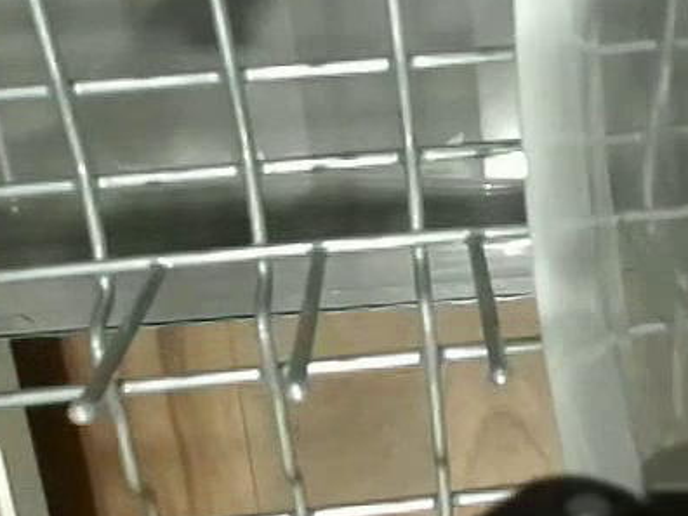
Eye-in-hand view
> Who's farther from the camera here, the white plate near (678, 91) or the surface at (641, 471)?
the surface at (641, 471)
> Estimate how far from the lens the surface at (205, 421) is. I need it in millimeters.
1019 millimeters
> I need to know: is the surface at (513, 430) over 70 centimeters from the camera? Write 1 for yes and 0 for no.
1
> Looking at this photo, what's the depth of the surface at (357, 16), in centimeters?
73.5 centimeters
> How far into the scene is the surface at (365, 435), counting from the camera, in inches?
40.0 inches
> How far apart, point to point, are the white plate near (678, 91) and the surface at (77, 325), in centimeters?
62.0 centimeters
